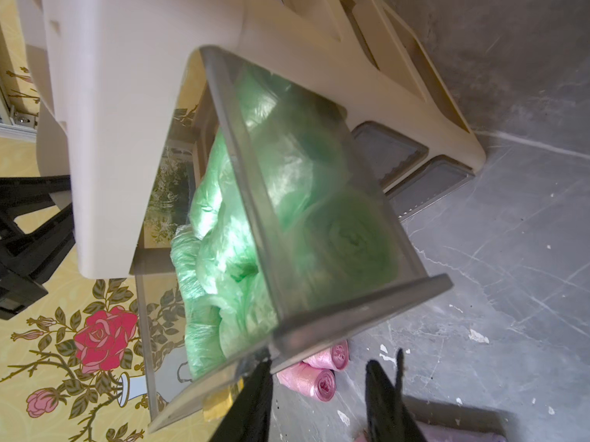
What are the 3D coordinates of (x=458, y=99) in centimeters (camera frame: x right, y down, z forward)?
(15.0, -10.4, 23.0)

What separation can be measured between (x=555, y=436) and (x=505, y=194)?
0.540ft

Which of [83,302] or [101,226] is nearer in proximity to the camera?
[101,226]

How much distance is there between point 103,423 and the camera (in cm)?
57.7

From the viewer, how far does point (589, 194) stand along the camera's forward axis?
0.160 m

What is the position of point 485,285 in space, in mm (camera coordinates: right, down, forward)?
(160, 51, 206)

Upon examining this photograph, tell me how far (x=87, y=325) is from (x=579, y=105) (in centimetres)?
82.4

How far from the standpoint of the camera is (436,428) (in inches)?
8.46

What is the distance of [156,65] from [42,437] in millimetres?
763

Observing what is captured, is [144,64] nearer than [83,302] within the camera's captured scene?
Yes

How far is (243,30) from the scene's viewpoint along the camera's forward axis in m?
0.076

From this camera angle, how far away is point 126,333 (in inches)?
24.66

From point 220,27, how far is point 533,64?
0.239 metres

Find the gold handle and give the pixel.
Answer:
(220,402)

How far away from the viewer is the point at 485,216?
20.9 cm

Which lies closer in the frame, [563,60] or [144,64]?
[144,64]

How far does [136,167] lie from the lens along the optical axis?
0.112m

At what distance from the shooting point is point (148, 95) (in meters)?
0.086
